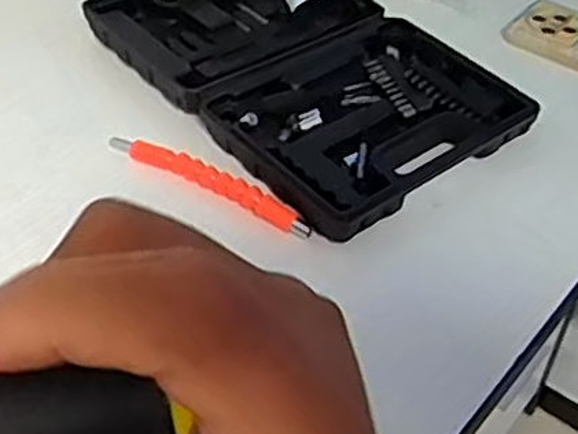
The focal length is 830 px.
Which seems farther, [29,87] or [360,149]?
[29,87]

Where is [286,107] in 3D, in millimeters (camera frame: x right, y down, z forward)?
(-2, -85, 642)

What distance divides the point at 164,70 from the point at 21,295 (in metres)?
0.554

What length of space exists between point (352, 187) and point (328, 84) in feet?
0.394

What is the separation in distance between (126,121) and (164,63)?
2.25 inches

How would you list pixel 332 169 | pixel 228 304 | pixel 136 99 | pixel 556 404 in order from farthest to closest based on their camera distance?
1. pixel 556 404
2. pixel 136 99
3. pixel 332 169
4. pixel 228 304

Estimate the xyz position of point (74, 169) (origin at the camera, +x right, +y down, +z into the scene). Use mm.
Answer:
(-155, -35, 612)

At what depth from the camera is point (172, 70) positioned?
660 millimetres

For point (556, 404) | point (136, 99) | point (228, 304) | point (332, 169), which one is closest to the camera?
point (228, 304)

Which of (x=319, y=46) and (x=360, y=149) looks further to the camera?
(x=319, y=46)

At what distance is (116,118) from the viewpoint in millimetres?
654

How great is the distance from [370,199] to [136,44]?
0.260 metres

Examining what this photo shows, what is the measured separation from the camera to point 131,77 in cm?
68.6

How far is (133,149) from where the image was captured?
0.615 meters

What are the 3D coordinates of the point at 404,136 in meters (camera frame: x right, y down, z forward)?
(0.087, -0.061, 0.620)

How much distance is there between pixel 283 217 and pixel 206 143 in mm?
100

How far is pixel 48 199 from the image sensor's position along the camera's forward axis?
0.590 metres

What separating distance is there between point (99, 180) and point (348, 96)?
0.669 ft

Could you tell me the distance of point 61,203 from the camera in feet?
1.920

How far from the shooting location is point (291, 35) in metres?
0.743

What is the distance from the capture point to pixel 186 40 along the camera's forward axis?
0.711 meters

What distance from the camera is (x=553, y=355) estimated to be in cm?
135.4

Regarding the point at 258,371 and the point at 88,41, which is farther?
the point at 88,41
